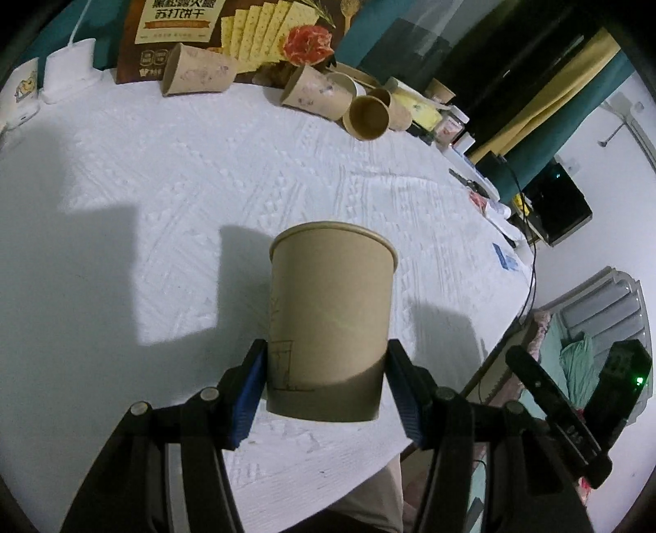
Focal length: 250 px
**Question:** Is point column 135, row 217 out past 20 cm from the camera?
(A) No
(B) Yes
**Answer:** A

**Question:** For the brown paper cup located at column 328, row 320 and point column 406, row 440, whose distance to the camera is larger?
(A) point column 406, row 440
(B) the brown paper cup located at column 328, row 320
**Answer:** A

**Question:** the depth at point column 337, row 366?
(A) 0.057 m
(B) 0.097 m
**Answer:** B

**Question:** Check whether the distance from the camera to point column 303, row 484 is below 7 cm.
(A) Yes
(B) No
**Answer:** B

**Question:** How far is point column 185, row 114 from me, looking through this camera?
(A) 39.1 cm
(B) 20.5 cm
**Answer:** B

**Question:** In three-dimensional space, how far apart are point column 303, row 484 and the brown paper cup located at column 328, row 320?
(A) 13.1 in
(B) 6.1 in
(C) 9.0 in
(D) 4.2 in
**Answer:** D

